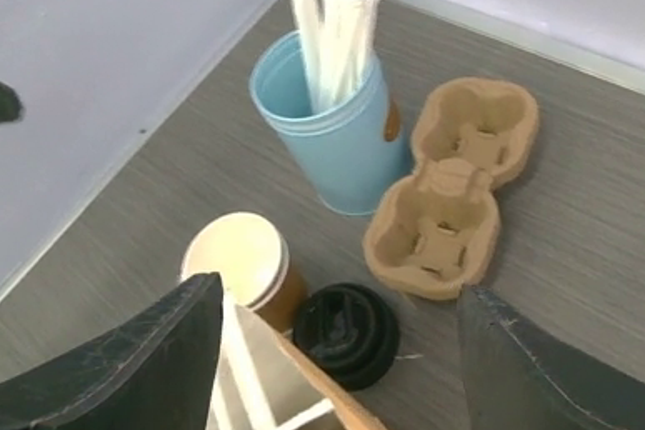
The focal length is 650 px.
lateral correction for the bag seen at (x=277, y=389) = Left.
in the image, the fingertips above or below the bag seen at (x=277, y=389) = Above.
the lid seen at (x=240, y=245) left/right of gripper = Left.
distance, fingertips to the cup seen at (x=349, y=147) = 419 millimeters.
